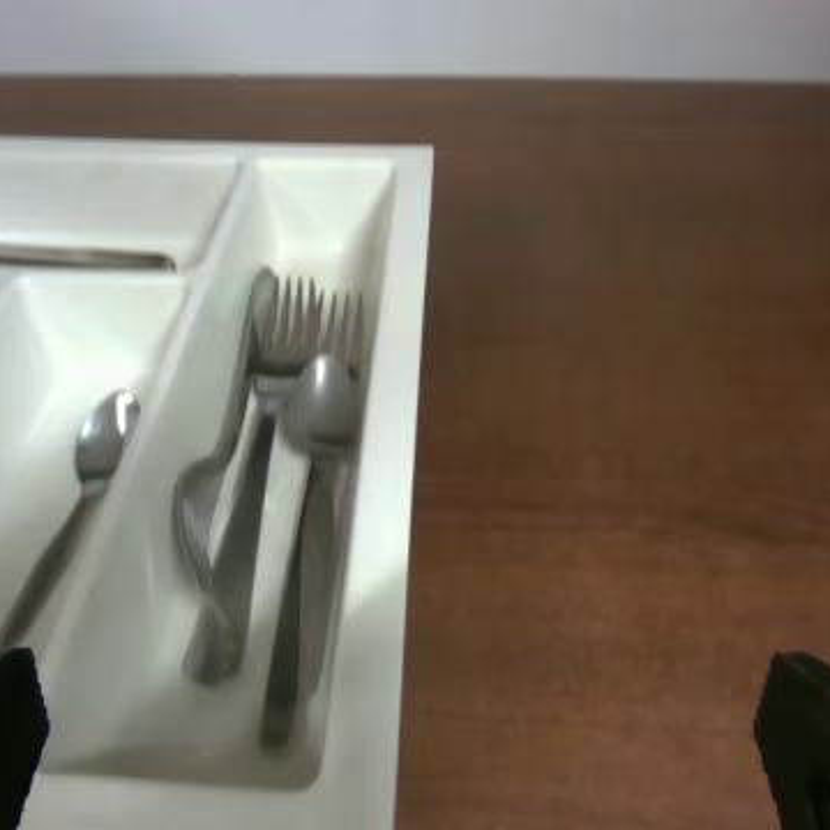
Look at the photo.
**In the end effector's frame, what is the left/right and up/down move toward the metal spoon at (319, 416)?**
0.031 m to the left and 0.055 m down

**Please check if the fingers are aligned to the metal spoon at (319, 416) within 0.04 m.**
no

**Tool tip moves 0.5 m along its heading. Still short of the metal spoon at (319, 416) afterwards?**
no

